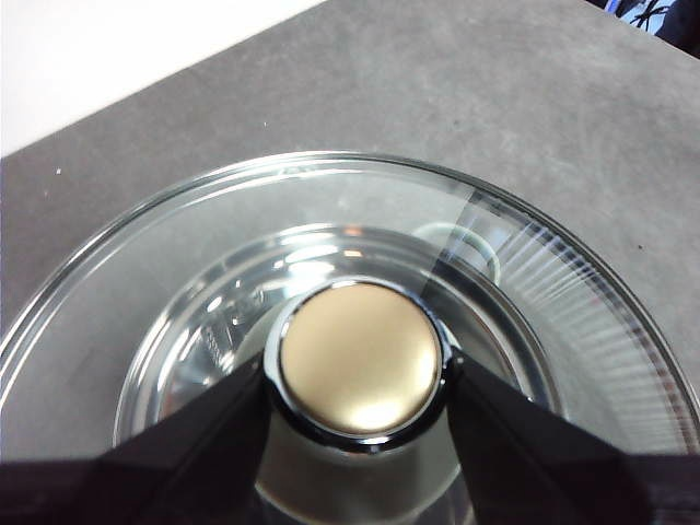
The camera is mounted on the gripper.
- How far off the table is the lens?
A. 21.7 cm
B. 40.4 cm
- B
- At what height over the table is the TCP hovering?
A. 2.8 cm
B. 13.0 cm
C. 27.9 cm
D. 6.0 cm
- C
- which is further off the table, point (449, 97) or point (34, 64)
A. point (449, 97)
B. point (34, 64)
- B
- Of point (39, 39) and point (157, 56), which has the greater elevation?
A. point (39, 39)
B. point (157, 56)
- A
